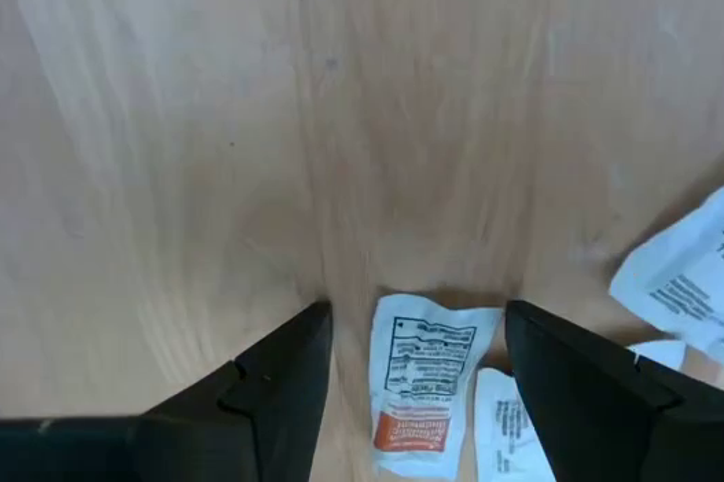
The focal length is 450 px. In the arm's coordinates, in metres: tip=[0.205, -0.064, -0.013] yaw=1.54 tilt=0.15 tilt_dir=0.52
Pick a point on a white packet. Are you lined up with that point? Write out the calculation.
White packet: pixel (432, 339)
Going straight down, the gripper lands at: (414, 316)
Gap right in the picture ≈ 0.004 m
Gap up in the picture ≈ -0.003 m
Picture right, in the arm's axes = (cos(yaw), sin(yaw)) = (cos(1.54), sin(1.54)) = (0.031, 1.000)
Picture up, in the arm's axes = (-sin(yaw), cos(yaw)) = (-1.000, 0.031)
Move = gap right × picture right + gap up × picture up = 0.004 × (0.031, 1.000) + (-0.003) × (-1.000, 0.031) = (0.003, 0.004) m
Goal = tip + move = (0.205, -0.064) + (0.003, 0.004) = (0.208, -0.060) m
Distance to move = √(0.003² + 0.004²) = 0.005 m
Lined up (within 0.02 m)? 0.005 < 0.02, so yes
